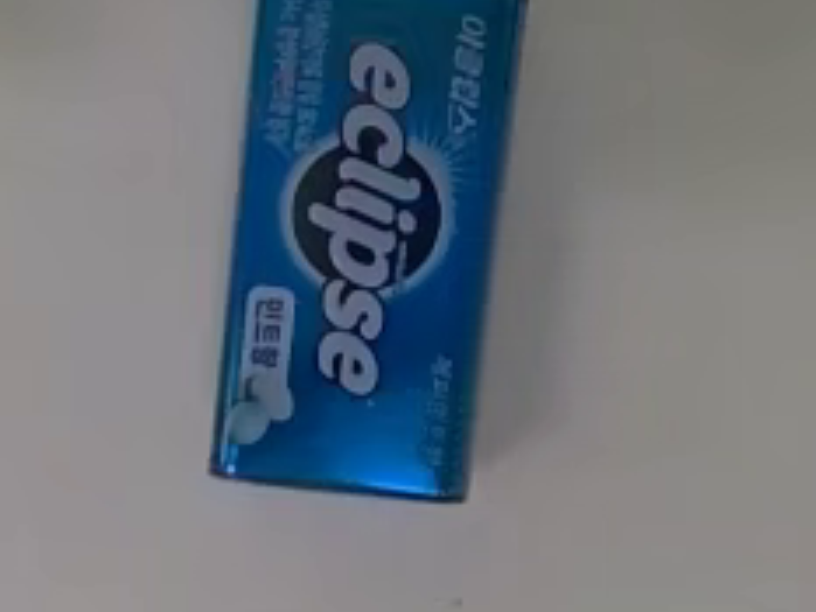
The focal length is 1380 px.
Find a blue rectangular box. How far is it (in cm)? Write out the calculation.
Position in the image: (379, 64)
Opposite edges: (239, 215), (493, 242)
Apparent span = √((493 - 239)² + (242 - 215)²) = 255 px
True span ≈ 3.5 cm
Depth = focal length · true span / apparent span = 1380 · 3.5 / 255 = 18.9 cm
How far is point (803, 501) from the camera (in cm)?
22.5
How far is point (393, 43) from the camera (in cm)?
18.9
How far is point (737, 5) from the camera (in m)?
0.21
